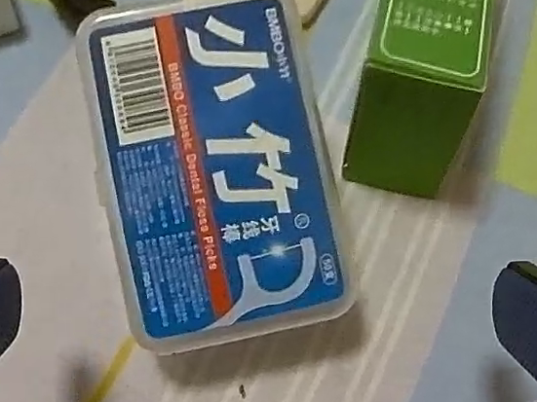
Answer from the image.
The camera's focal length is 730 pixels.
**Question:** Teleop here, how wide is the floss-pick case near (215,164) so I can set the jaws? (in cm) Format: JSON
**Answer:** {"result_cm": 5.4}

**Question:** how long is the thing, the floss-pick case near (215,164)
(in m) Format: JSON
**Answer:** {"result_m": 0.083}

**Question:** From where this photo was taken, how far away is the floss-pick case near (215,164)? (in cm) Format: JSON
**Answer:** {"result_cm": 16.8}

